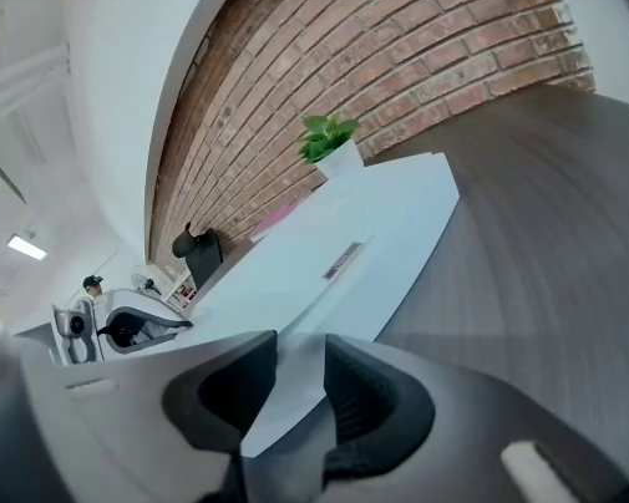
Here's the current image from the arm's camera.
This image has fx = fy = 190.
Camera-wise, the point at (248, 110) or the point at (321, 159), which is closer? The point at (321, 159)
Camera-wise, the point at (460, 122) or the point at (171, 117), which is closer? The point at (460, 122)
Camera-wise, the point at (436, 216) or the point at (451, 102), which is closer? The point at (436, 216)
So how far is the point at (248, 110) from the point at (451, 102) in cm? Approximately 61.6cm
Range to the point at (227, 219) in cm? Approximately 103.8cm
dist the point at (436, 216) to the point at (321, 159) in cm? Approximately 29.2cm
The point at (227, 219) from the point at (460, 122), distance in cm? Approximately 112.3cm
